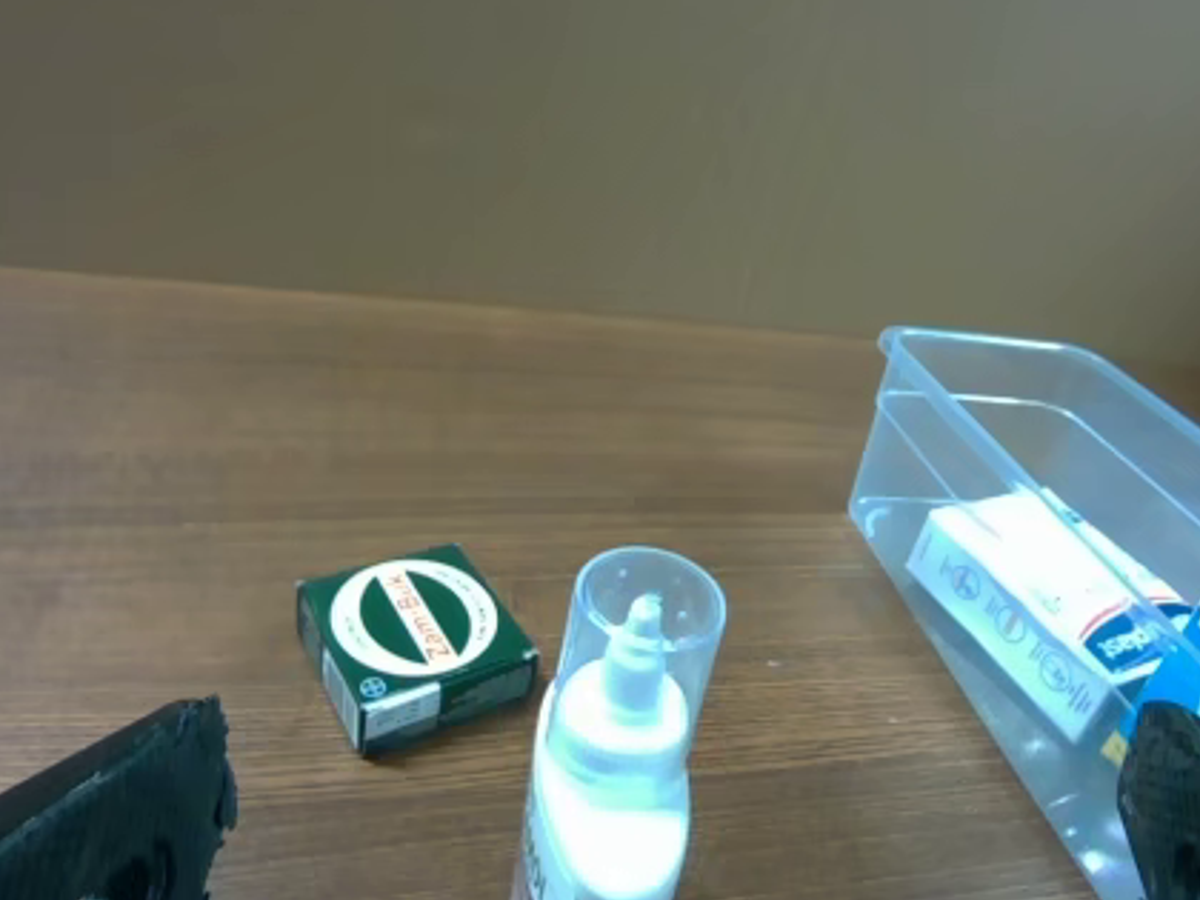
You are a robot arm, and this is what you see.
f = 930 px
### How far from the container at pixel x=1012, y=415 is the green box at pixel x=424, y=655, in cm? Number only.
32.6

